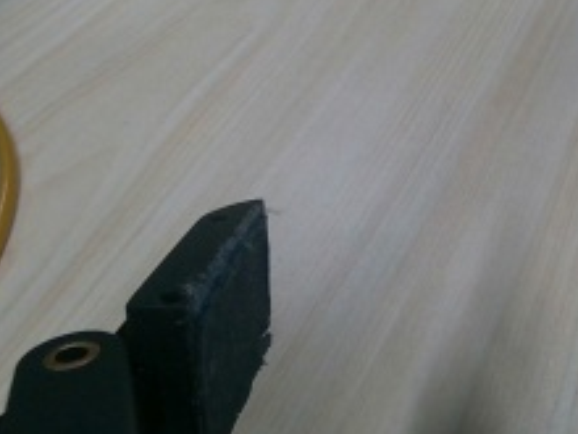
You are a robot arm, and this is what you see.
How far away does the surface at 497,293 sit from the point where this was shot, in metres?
0.15 meters
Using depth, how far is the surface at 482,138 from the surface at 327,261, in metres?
0.07 meters
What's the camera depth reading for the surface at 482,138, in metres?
0.18 meters
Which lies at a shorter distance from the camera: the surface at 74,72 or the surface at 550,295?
The surface at 550,295
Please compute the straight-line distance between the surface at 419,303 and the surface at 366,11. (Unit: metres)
0.12 meters
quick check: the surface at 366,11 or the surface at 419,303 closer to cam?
The surface at 419,303
